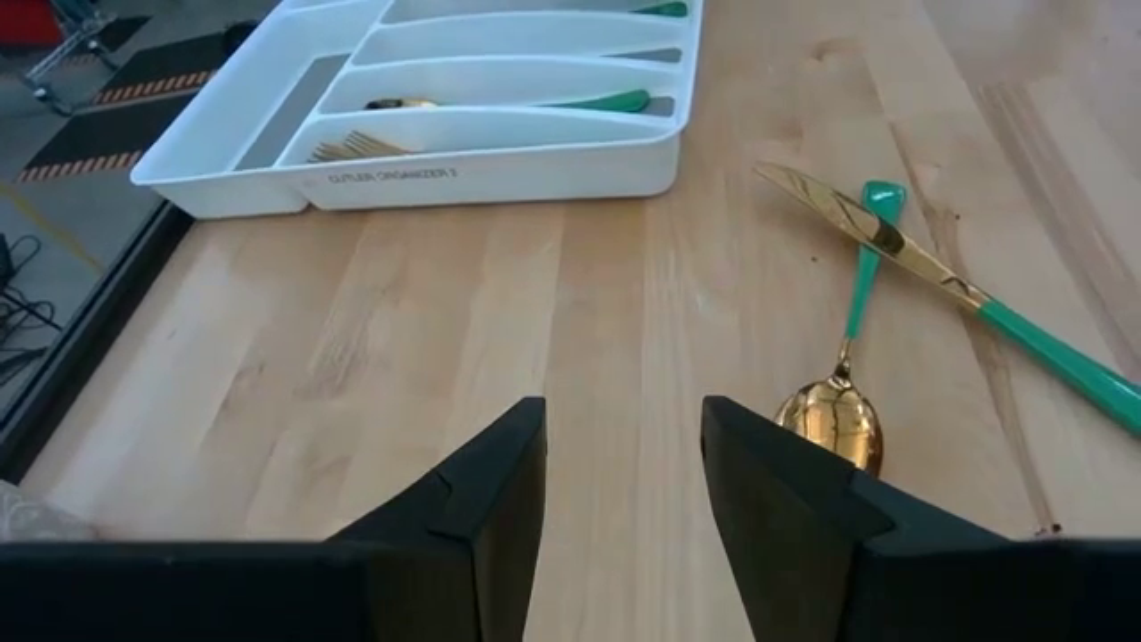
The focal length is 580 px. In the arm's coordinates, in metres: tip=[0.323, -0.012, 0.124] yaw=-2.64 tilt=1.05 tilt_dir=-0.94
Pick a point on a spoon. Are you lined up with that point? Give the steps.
Spoon: at (826, 412)
Where the gripper would land if lowered straight down: (680, 603)
Offset right in the picture ≈ 0.063 m
Offset up in the picture ≈ 0.061 m
Picture right, in the arm's axes = (cos(yaw), sin(yaw)) = (cos(-2.64), sin(-2.64)) = (-0.877, -0.481)
Picture up, in the arm's axes = (-sin(yaw), cos(yaw)) = (0.481, -0.877)
Move = offset right × picture right + offset up × picture up = 0.063 × (-0.877, -0.481) + 0.061 × (0.481, -0.877) = (-0.026, -0.084) m
Goal = tip + move = (0.323, -0.012) + (-0.026, -0.084) = (0.297, -0.096) m
Distance to move = √((-0.026)² + (-0.084)²) = 0.088 m
Lined up (within 0.02 m)? 0.088 ≥ 0.02, so no
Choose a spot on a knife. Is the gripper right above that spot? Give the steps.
Knife: at (849, 213)
Where the gripper would land if lowered straight down: (680, 603)
Offset right in the picture ≈ 0.101 m
Offset up in the picture ≈ 0.166 m
Picture right, in the arm's axes = (cos(yaw), sin(yaw)) = (cos(-2.64), sin(-2.64)) = (-0.877, -0.481)
Picture up, in the arm's axes = (-sin(yaw), cos(yaw)) = (0.481, -0.877)
Move = offset right × picture right + offset up × picture up = 0.101 × (-0.877, -0.481) + 0.166 × (0.481, -0.877) = (-0.009, -0.194) m
Goal = tip + move = (0.323, -0.012) + (-0.009, -0.194) = (0.314, -0.206) m
Distance to move = √((-0.009)² + (-0.194)²) = 0.194 m
Lined up (within 0.02 m)? 0.194 ≥ 0.02, so no
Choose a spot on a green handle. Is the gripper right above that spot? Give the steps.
Green handle: at (1083, 373)
Where the gripper would land if lowered straight down: (680, 603)
Offset right in the picture ≈ 0.159 m
Offset up in the picture ≈ 0.070 m
Picture right, in the arm's axes = (cos(yaw), sin(yaw)) = (cos(-2.64), sin(-2.64)) = (-0.877, -0.481)
Picture up, in the arm's axes = (-sin(yaw), cos(yaw)) = (0.481, -0.877)
Move = offset right × picture right + offset up × picture up = 0.159 × (-0.877, -0.481) + 0.070 × (0.481, -0.877) = (-0.106, -0.138) m
Goal = tip + move = (0.323, -0.012) + (-0.106, -0.138) = (0.217, -0.150) m
Distance to move = √((-0.106)² + (-0.138)²) = 0.174 m
Lined up (within 0.02 m)? 0.174 ≥ 0.02, so no
